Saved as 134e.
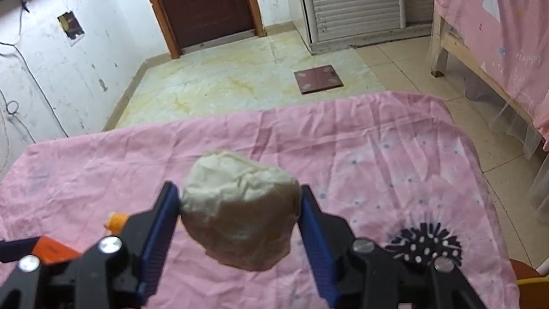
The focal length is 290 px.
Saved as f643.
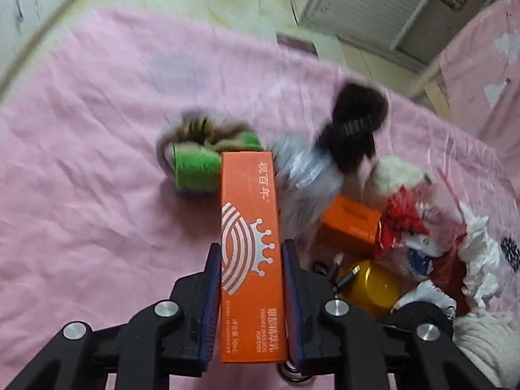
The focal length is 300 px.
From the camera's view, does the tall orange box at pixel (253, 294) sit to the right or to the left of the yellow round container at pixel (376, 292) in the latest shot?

Left

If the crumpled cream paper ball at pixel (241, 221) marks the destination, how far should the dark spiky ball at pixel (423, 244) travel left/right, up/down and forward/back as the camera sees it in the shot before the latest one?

0.114 metres to the left, 0.038 metres up, 0.032 metres back

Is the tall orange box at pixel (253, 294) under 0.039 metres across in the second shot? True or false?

True

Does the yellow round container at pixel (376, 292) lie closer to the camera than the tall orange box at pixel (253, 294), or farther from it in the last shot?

Farther

